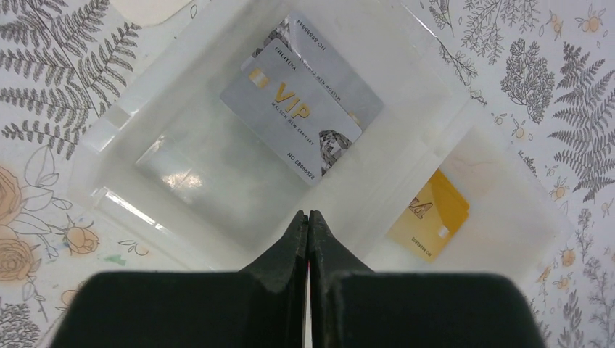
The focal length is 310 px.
> Please report the distance between the lens and the spot at pixel 367,190. A rough figure will do.
Approximately 236 mm.
> Please report the distance between the lens and the spot at pixel 589,159. A rough figure will do.
Approximately 304 mm.
> Please report the distance between the lens and the spot at pixel 4,214. A rough figure will do.
Approximately 182 mm.
> Please report the distance between the lens and the spot at pixel 273,148. A rough figure will do.
Approximately 213 mm.
